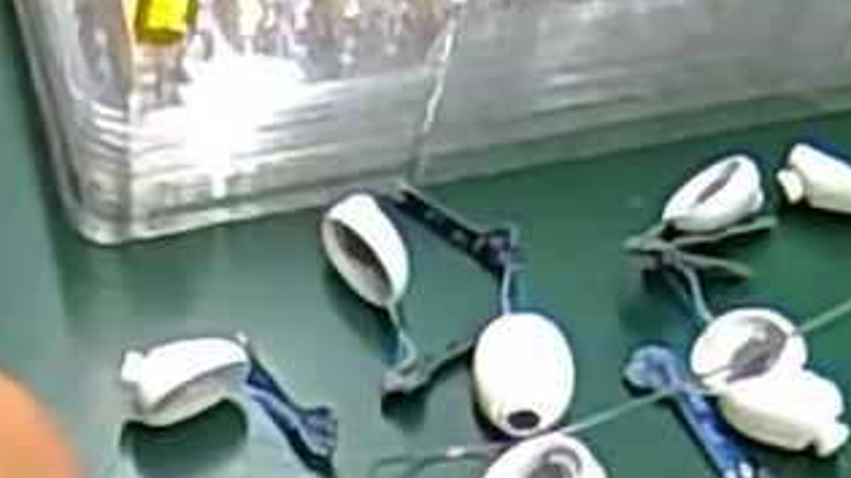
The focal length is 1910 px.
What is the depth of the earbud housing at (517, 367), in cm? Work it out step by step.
Edges: (521, 310), (521, 438)
Real size ≈ 2.0 cm
Size in the image = 438 - 310 = 128 px
Depth = focal length · real size / size in the image = 1910 · 2.0 / 128 = 29.8 cm
